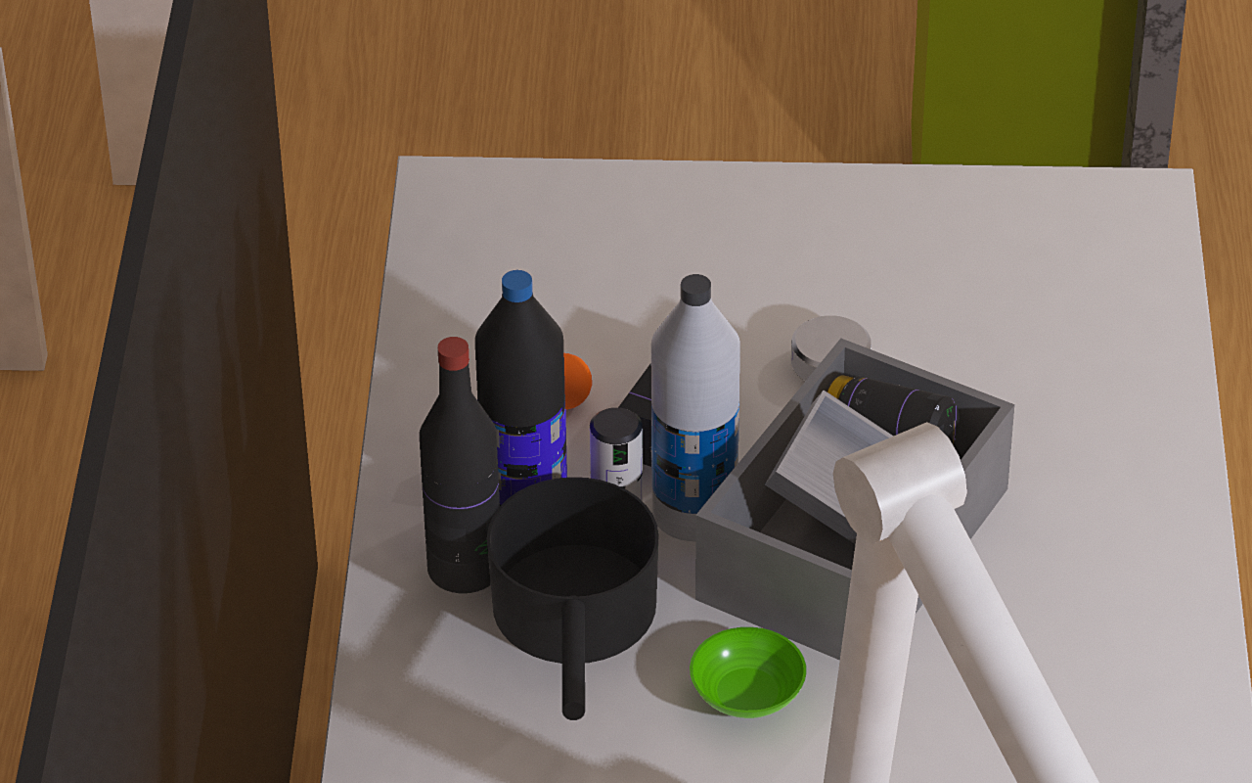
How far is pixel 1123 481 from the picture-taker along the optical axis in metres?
3.98

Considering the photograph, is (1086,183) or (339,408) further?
(339,408)

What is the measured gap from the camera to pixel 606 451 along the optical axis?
3.85 m

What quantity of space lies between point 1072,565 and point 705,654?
1.317 ft

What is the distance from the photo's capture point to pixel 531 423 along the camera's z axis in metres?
3.82

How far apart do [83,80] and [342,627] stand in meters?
1.95

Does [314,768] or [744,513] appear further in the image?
[314,768]

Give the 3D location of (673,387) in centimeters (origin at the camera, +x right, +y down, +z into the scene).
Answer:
(4.7, -0.4, 378.1)

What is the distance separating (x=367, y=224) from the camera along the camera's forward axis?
210.27 inches

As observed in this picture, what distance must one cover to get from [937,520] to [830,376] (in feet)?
2.86

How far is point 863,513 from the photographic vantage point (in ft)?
10.19

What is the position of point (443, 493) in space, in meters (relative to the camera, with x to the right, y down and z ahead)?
(-0.179, 0.101, 3.776)

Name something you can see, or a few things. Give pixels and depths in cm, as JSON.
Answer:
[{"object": "bottle", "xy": [458, 477], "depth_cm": 375.7}]

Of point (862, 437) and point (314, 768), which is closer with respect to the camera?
point (862, 437)

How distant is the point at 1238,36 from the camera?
221.84 inches

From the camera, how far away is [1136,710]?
3.75 meters

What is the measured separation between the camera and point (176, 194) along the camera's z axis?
11.833ft

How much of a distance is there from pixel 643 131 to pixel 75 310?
33.80 inches
